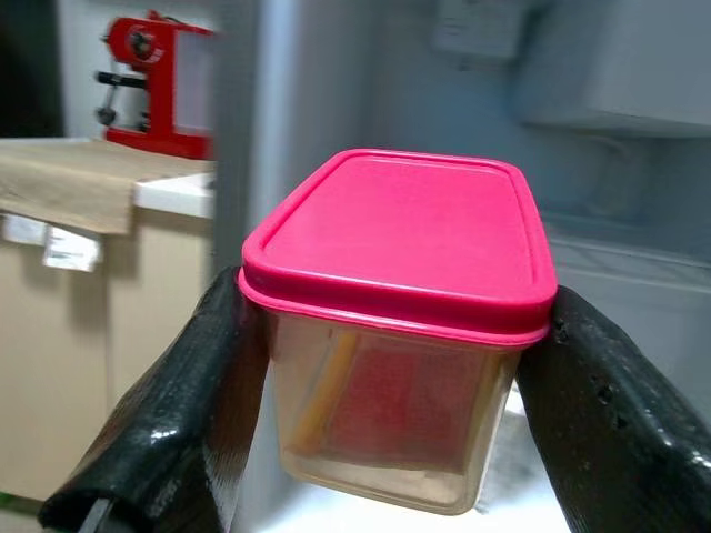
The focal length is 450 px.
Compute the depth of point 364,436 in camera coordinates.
4 inches
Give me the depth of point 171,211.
26 inches
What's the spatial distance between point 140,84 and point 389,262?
44 inches
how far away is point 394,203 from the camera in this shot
4 inches
